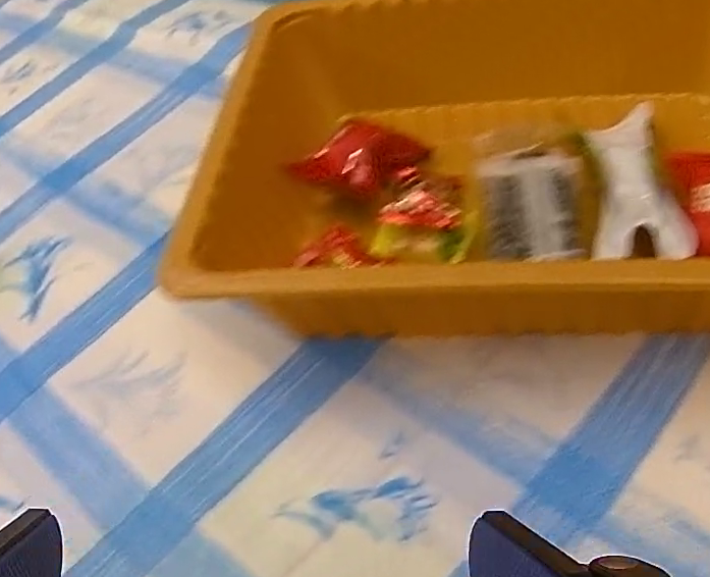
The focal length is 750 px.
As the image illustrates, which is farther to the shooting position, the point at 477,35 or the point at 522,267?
the point at 477,35

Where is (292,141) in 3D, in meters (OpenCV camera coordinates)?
(-0.031, -0.075, 0.383)

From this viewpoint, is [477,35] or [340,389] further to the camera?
[477,35]

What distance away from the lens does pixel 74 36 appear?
1.939ft

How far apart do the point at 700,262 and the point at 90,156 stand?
37.0 cm

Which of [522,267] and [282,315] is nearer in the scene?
[522,267]

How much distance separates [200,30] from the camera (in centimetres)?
53.9

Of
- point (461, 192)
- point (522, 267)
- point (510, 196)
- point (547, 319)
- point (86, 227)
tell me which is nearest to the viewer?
point (522, 267)

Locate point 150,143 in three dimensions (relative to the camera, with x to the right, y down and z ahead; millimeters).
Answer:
(-126, -92, 458)

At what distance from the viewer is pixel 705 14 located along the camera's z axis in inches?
14.01

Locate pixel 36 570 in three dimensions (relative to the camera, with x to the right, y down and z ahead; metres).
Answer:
(-0.050, 0.044, 0.107)

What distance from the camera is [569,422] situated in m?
0.279

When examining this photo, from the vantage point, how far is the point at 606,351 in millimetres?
298

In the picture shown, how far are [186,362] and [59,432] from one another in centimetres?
6.6

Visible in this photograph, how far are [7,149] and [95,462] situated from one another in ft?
0.954

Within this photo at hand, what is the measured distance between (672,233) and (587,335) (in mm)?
55

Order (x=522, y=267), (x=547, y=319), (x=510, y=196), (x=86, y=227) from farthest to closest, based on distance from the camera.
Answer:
(x=86, y=227)
(x=510, y=196)
(x=547, y=319)
(x=522, y=267)

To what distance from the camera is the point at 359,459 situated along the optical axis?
0.284 meters

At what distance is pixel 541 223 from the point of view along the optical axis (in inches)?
12.43

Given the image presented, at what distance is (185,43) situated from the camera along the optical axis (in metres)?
0.532

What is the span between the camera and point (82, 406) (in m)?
0.326

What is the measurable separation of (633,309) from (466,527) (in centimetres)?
10.2

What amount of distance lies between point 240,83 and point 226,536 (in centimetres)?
21.2
